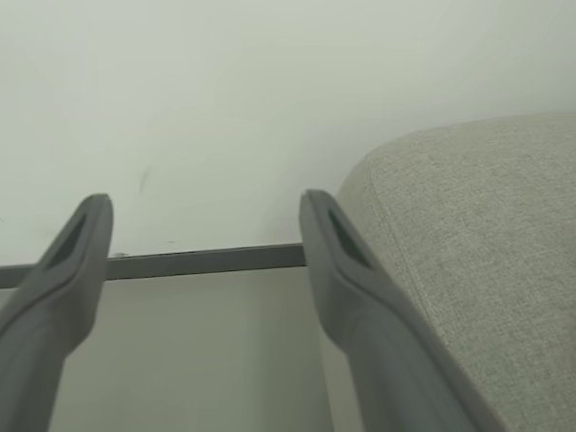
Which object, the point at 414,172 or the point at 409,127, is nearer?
the point at 414,172

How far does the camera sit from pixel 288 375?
0.605 m

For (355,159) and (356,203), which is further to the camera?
(355,159)

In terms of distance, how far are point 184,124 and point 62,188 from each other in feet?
0.665

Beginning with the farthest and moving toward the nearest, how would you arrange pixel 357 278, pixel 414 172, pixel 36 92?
pixel 36 92 → pixel 414 172 → pixel 357 278

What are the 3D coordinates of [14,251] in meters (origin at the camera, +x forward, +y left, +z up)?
(0.677, 0.422, -0.059)

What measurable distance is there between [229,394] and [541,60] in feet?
1.721

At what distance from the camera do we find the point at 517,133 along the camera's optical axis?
37.8cm

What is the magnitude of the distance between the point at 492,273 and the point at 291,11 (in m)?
0.364

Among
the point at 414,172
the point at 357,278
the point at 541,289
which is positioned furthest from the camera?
the point at 414,172

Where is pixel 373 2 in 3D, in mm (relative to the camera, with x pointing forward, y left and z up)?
(526, -89, 228)

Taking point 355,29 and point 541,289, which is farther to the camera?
point 355,29

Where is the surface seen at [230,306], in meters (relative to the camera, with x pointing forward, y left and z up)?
(0.691, 0.083, -0.131)

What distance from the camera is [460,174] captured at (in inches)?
13.58

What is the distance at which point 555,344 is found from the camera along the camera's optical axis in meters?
0.237

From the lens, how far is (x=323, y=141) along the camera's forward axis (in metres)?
0.626

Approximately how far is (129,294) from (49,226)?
161 mm

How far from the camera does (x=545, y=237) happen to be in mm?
283

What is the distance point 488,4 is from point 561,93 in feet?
0.500

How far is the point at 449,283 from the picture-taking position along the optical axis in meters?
0.282

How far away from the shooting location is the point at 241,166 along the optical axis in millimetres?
634

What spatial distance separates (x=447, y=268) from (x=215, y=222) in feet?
1.450

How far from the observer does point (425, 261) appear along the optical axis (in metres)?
0.300
